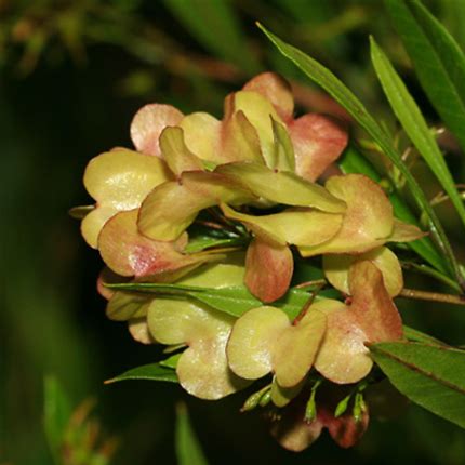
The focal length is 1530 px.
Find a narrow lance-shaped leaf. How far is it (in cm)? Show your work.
Location: (371, 129)
Edges: (261, 25), (462, 280)
Apparent span = √((462 - 261)² + (280 - 25)²) = 325 px
True span ≈ 6.7 cm
Depth = focal length × true span / apparent span = 1530 × 6.7 / 325 = 31.5 cm
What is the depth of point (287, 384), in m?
0.31
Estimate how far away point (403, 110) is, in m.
0.34
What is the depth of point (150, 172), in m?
0.33
